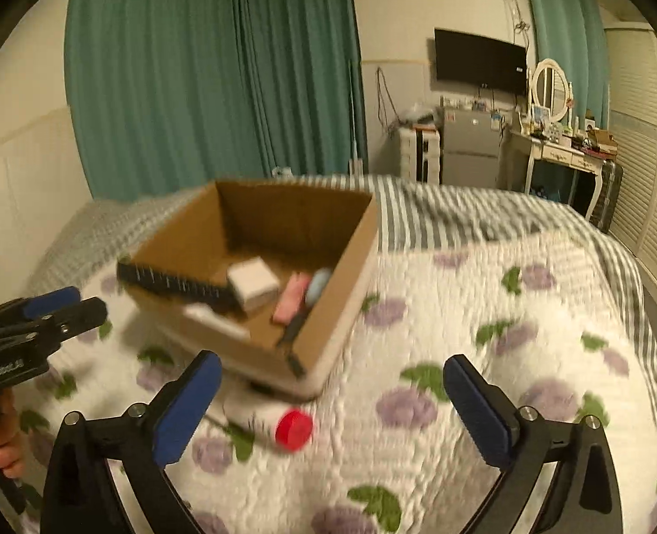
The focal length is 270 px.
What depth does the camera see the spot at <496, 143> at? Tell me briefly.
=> Roughly 1.38m.
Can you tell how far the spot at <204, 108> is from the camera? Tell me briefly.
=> It's 1.38m away.
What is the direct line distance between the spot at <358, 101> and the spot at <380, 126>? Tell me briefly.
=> Just about 0.26m.
